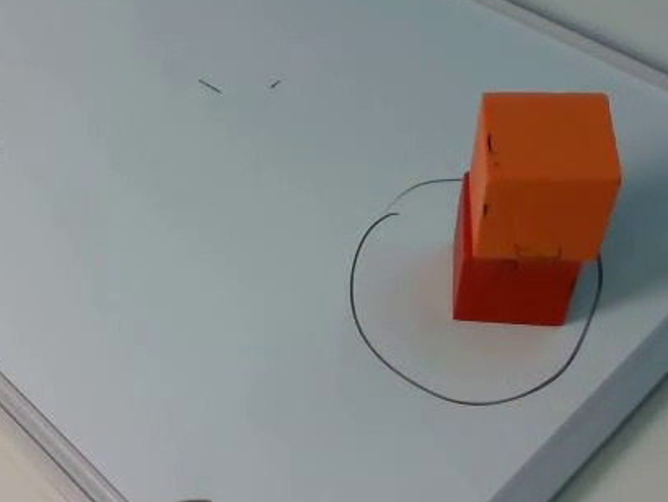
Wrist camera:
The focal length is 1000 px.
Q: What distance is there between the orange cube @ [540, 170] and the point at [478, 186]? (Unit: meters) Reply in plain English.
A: My estimate is 0.034 meters.
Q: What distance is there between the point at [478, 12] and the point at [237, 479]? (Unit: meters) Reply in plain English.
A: My estimate is 0.339 meters.
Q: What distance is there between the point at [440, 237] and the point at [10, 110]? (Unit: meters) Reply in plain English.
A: My estimate is 0.268 meters.
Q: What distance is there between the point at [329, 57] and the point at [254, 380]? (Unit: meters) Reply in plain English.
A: My estimate is 0.230 meters.
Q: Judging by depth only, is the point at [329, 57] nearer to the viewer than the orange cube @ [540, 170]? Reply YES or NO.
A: NO.
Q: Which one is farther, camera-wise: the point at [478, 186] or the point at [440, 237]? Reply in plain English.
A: the point at [440, 237]
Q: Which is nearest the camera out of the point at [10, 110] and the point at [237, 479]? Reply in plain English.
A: The point at [237, 479], by the look of it.
